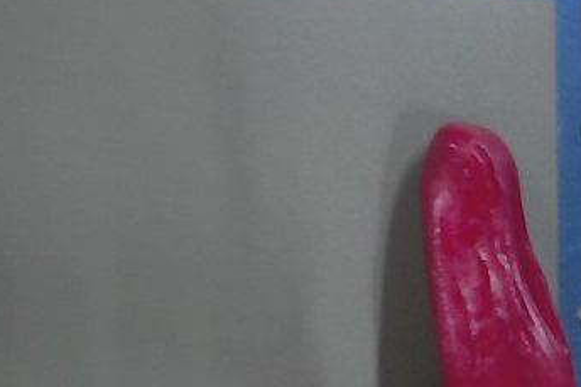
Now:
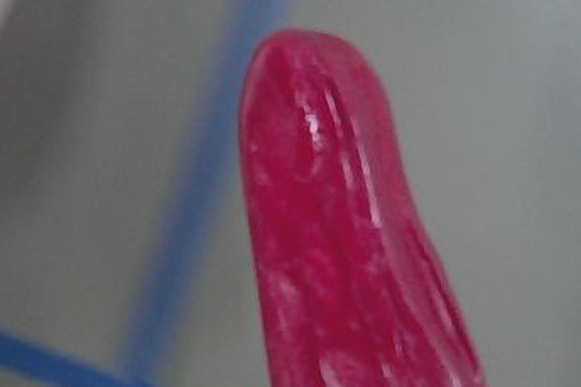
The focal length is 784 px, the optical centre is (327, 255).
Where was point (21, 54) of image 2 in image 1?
out of view
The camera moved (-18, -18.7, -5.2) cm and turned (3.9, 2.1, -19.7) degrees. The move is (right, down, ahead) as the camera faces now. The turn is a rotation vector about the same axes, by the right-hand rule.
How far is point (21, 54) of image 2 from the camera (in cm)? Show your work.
Same point in image 1: out of view, so can't triangulate
Depth by eye ≈ 23.2 cm
